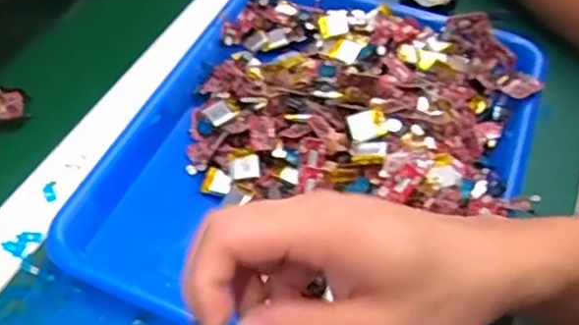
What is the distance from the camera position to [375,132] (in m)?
0.409

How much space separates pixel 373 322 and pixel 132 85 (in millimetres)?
319

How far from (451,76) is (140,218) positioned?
253 millimetres

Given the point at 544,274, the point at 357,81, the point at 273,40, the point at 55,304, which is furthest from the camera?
the point at 273,40

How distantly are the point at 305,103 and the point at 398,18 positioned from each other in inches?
5.74

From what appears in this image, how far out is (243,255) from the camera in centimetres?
25.5

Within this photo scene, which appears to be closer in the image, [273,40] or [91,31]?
[273,40]

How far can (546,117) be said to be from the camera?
1.749 ft

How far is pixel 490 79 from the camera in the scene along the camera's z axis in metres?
0.493

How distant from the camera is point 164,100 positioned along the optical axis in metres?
0.456

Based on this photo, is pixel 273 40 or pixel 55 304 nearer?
pixel 55 304

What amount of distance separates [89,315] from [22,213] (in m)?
0.090

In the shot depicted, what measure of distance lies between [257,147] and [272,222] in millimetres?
166

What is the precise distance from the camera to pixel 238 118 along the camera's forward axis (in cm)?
44.4

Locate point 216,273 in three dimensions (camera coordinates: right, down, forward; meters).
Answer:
(-0.029, 0.043, 0.253)

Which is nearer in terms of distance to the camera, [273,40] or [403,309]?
[403,309]

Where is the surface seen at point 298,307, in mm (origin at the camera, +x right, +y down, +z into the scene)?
(3, 59, 267)

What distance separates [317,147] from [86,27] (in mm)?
675

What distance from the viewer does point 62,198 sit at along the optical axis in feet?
1.393

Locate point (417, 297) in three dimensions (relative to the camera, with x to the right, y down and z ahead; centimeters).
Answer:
(4.7, 5.0, 25.4)

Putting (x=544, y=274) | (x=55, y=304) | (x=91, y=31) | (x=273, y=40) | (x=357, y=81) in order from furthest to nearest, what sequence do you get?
(x=91, y=31) → (x=273, y=40) → (x=357, y=81) → (x=55, y=304) → (x=544, y=274)

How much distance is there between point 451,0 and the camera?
59.8cm

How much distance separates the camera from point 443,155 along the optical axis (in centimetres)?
42.4
